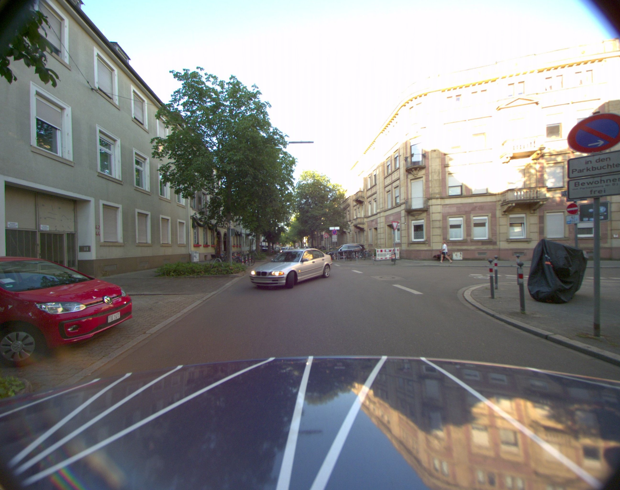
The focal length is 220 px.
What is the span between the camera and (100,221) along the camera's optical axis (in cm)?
1078

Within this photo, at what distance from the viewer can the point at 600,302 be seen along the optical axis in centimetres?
557

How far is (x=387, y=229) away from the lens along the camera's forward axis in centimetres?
2352

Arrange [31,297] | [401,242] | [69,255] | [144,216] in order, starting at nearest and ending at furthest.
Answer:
[31,297]
[69,255]
[144,216]
[401,242]

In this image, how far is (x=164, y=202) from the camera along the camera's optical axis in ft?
53.5

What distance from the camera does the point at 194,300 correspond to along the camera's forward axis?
7.10 metres

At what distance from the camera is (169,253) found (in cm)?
1697

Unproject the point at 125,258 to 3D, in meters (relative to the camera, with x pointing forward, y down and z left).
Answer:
(12.37, 0.64, 10.54)

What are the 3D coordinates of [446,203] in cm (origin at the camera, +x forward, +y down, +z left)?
(1758, -354, -1092)

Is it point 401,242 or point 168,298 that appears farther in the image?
point 401,242

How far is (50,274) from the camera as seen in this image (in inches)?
159

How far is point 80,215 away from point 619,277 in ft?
81.3

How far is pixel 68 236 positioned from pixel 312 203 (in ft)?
102

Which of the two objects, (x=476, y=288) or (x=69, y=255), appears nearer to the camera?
(x=476, y=288)

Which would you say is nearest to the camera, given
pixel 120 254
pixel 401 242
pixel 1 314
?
pixel 1 314

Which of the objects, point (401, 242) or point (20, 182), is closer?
point (20, 182)

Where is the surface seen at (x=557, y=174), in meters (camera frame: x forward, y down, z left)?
(15.70, -5.24, -17.78)

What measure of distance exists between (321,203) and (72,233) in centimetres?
2835

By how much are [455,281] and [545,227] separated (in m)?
12.9

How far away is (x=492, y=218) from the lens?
16.7 metres

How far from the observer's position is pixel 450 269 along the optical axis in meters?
13.3

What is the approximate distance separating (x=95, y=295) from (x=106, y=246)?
9.67 metres

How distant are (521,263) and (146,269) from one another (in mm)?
19090
